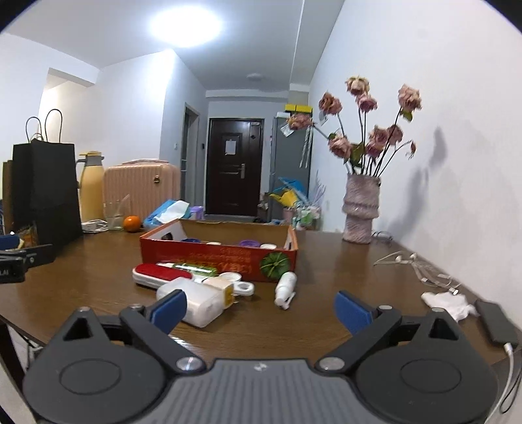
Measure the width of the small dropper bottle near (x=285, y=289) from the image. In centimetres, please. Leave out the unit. 3.7
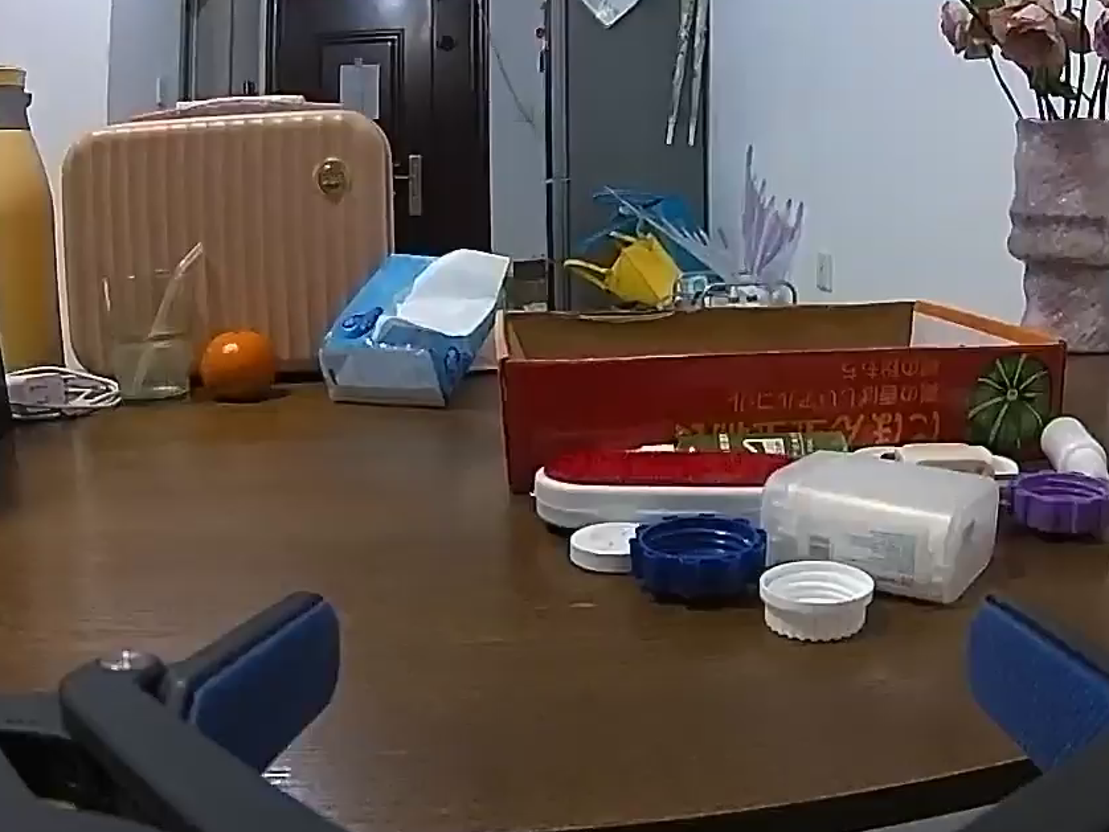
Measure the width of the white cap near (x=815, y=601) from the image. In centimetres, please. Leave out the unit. 3.9
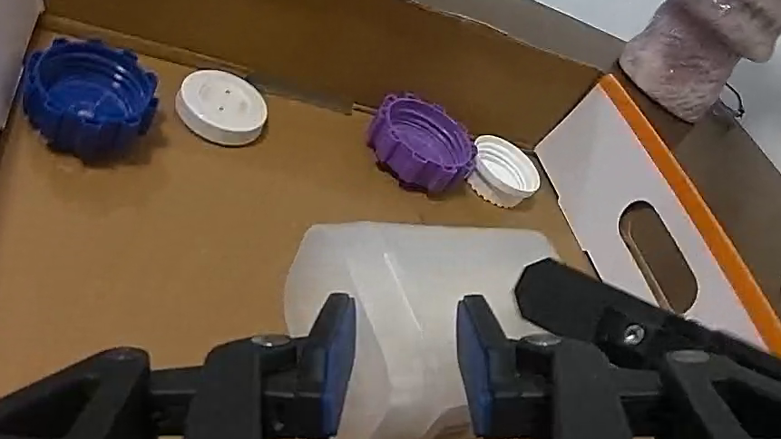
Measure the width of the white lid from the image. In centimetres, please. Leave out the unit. 4.1
